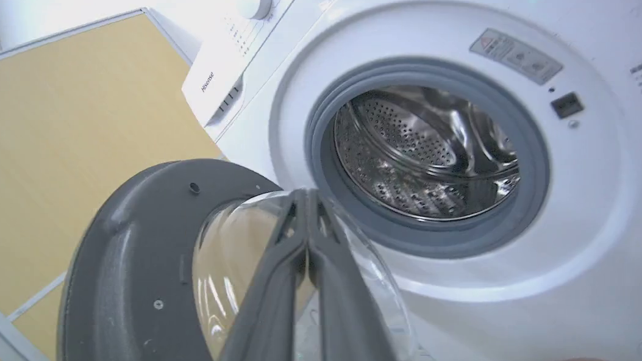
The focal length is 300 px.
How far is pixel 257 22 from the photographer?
433mm

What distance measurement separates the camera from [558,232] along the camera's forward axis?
395mm

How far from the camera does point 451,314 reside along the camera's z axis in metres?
0.56

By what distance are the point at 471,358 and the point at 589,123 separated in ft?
1.68

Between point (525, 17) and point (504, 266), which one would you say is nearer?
point (525, 17)

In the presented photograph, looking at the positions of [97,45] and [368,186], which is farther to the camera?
[97,45]

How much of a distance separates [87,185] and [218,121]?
73.3cm

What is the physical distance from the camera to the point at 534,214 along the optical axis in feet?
1.31

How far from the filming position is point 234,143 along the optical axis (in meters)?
0.60

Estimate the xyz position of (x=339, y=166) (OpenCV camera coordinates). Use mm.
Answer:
(35, -27, 572)

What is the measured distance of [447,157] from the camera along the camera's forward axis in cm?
45.2

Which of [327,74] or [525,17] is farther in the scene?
[327,74]

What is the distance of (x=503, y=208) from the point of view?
16.91 inches

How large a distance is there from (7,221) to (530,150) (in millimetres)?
1331

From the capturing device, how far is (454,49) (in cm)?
33.2

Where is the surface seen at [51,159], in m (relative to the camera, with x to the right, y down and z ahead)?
(-0.932, -0.073, 0.961)

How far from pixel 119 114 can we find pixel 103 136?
11.4cm

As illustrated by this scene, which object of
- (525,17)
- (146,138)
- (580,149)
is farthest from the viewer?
(146,138)

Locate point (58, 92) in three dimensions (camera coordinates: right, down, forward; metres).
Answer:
(-0.979, -0.328, 1.037)

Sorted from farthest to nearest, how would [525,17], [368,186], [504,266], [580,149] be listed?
[368,186]
[504,266]
[580,149]
[525,17]

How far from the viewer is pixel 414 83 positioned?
1.220 ft

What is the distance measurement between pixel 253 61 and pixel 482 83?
0.32m

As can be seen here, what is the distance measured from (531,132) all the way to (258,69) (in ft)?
1.24
